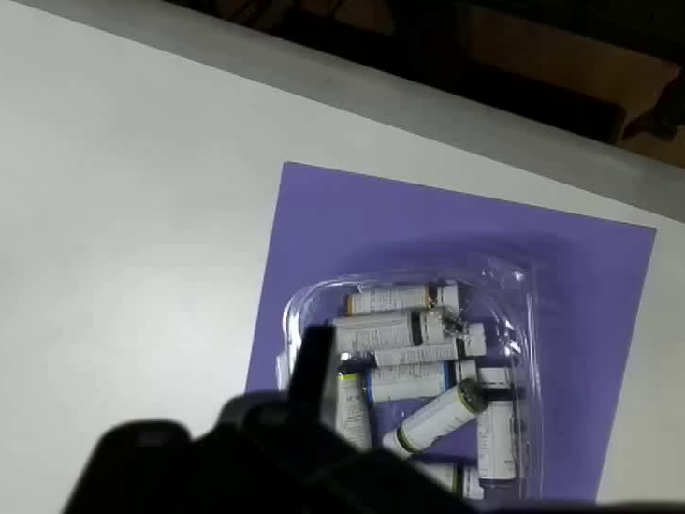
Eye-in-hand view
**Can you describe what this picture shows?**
A clear plastic container holding several small bottles or tubes with white labels sits on a purple sheet on a white table, with a dark gripper reaching in from the bottom.

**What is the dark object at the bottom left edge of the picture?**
It looks like part of the black gripper that the camera is mounted on.

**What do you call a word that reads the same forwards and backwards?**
A palindrome

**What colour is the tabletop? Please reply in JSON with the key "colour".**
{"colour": "white"}

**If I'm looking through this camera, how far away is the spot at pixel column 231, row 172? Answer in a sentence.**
Along the camera's viewing axis, the spot at pixel column 231, row 172 is 50.3 cm out.

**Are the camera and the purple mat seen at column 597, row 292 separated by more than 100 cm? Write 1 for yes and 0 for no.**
0

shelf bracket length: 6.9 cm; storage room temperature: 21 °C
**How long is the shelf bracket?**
6.9 cm

